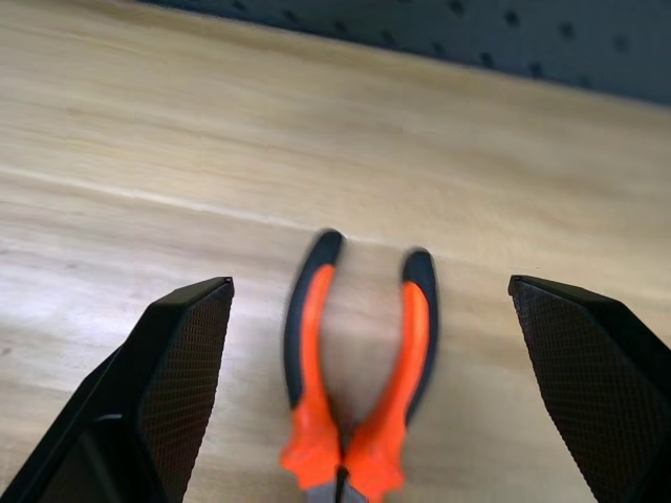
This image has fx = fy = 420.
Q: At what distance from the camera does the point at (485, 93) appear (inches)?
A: Approximately 8.2 inches.
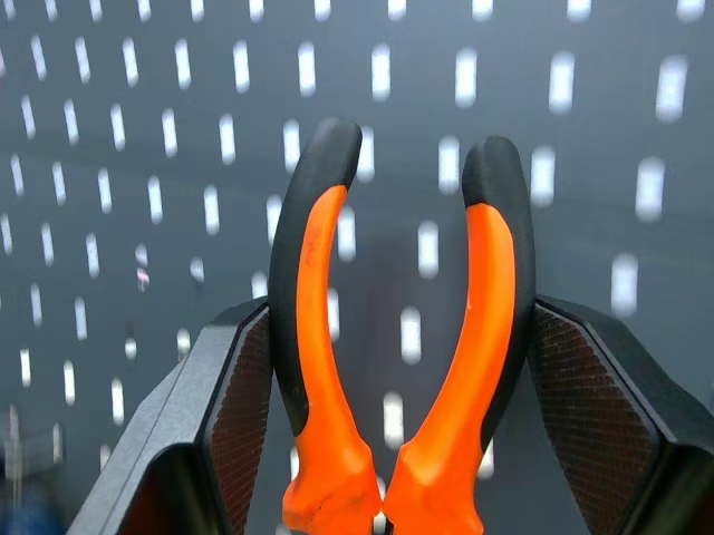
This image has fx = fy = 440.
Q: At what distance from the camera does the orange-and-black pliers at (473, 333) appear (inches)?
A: Approximately 3.2 inches.
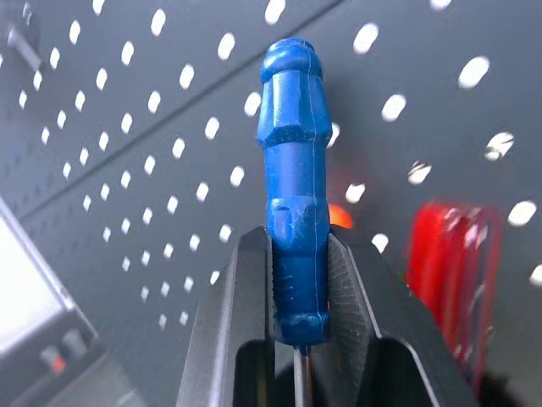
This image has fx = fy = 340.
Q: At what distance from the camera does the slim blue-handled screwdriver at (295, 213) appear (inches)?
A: Approximately 3.5 inches.
